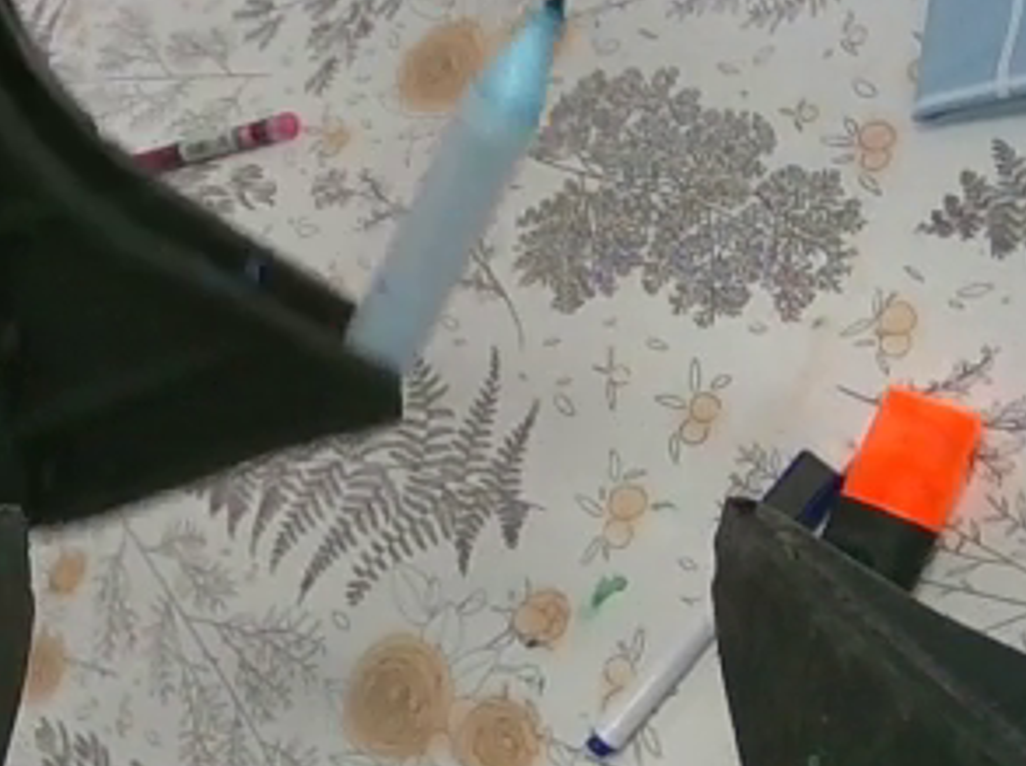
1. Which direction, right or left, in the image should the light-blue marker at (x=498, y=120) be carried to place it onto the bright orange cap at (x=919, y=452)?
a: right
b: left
a: right
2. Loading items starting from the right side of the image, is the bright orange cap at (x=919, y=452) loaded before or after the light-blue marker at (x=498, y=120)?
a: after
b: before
b: before
